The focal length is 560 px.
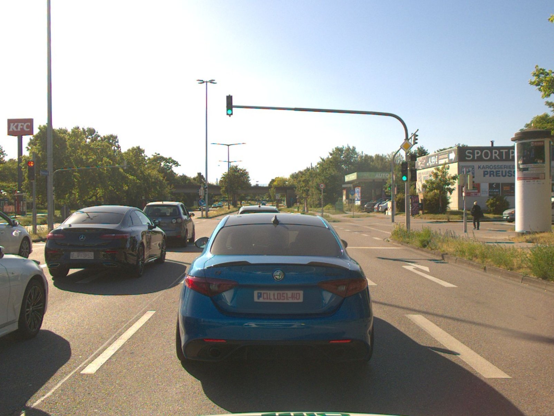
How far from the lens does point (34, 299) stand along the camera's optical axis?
20.7 feet

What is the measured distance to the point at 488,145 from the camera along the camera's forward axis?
55490 mm

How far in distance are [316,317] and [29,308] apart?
3549 mm

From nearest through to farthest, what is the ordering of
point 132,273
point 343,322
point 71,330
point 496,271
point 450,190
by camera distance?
point 343,322, point 71,330, point 132,273, point 496,271, point 450,190

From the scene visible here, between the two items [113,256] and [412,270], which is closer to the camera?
[113,256]

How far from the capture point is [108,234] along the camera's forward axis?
10.8 metres

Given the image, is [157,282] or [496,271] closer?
[157,282]

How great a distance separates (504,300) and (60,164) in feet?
224

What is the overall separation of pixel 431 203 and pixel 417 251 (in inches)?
1455

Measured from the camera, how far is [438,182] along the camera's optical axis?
5245 centimetres

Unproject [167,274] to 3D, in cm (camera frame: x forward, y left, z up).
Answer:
(1224, 241, -138)

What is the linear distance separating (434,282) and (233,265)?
781 cm

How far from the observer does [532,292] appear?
10.5 m

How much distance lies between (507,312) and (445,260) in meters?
8.18

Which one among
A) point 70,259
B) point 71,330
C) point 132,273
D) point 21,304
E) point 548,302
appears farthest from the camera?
point 132,273

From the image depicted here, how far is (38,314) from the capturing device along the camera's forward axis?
6.41 metres

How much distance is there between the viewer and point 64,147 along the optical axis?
70.6 meters

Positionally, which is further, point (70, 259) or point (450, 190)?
point (450, 190)

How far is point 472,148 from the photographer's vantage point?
5545 cm

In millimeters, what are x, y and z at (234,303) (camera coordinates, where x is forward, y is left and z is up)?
(4666, 354, -755)

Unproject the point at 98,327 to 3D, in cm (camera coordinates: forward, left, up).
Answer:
(697, 223, -142)

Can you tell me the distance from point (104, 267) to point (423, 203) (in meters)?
48.7

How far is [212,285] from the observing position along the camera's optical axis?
472 centimetres
